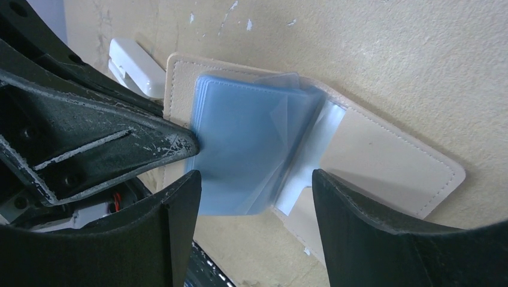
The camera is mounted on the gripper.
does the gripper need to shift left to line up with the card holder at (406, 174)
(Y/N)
N
